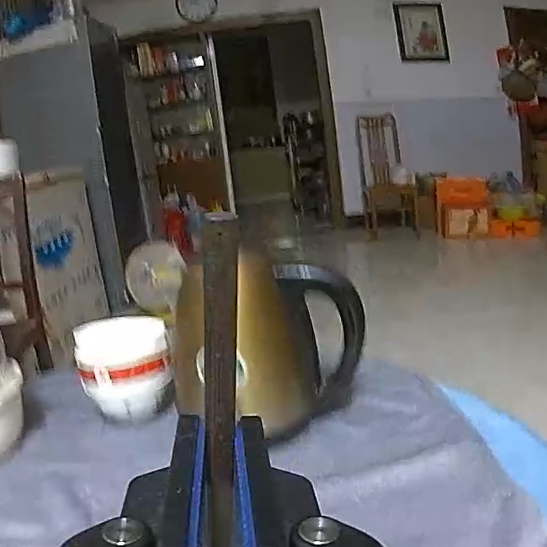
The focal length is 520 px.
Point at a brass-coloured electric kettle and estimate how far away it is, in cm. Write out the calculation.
Pixel: (280, 385)
Opposite edges: (299, 427), (301, 264)
Size in the image = sqrt((301 - 299)**2 + (427 - 264)**2) = 163 px
Actual size ~ 17.5 cm
Distance from the camera = focal length * actual size / size in the image = 520 * 17.5 / 163 = 55.8 cm
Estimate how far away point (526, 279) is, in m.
2.676
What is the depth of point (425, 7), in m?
3.951
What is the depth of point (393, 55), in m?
4.154
